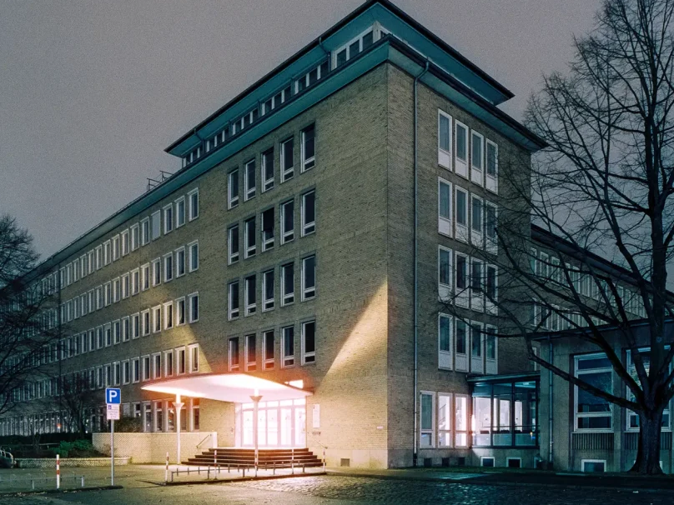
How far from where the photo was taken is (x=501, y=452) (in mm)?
33081

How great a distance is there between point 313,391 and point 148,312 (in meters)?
20.4

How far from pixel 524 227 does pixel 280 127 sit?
1194cm

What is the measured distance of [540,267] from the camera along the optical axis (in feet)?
152

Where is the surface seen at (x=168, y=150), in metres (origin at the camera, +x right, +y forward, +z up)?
(-11.35, 55.70, 6.87)

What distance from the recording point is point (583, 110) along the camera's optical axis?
2438 centimetres

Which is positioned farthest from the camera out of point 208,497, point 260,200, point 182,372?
point 182,372

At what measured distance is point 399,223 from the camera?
3192 centimetres

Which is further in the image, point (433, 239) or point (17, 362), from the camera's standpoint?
point (17, 362)

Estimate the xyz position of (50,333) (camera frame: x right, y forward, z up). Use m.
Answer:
(-13.69, 39.53, -3.89)

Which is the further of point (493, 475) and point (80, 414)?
point (80, 414)

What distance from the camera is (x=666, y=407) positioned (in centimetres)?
2631

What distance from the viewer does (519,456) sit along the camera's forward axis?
1262 inches

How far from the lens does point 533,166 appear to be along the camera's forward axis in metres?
24.9

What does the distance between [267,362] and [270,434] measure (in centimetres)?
319

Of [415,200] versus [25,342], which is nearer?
[415,200]

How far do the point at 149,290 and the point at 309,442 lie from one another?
68.4ft

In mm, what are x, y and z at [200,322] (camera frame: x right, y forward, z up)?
(-7194, 43886, -3673)

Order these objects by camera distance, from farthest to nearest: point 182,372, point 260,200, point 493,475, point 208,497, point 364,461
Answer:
point 182,372 → point 260,200 → point 364,461 → point 493,475 → point 208,497

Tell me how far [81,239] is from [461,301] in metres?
38.2

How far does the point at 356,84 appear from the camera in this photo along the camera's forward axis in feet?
110

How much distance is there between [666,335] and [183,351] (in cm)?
2716

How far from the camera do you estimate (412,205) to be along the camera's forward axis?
32.7 m
